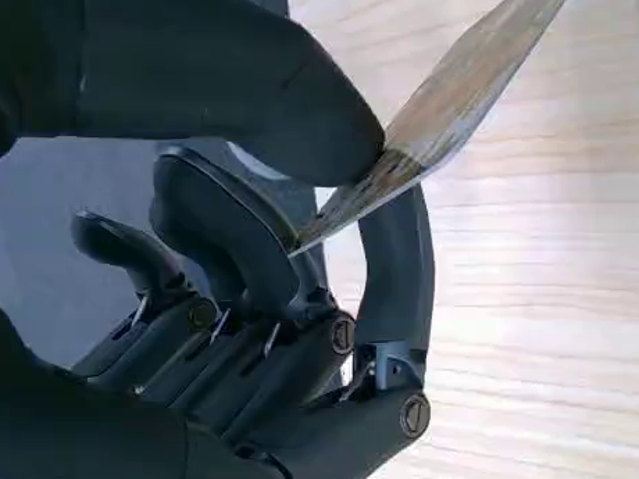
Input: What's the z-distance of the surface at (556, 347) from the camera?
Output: Close to 21.8 cm.
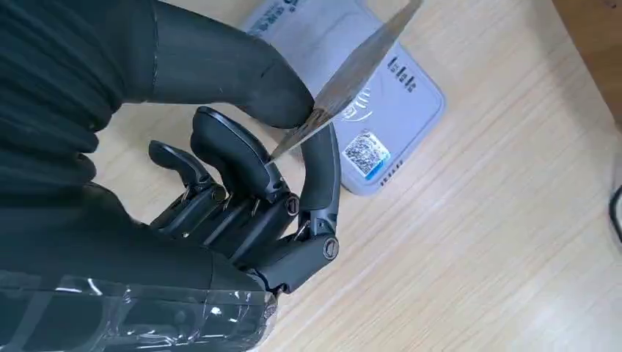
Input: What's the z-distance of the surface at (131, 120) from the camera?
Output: Close to 19.4 cm.
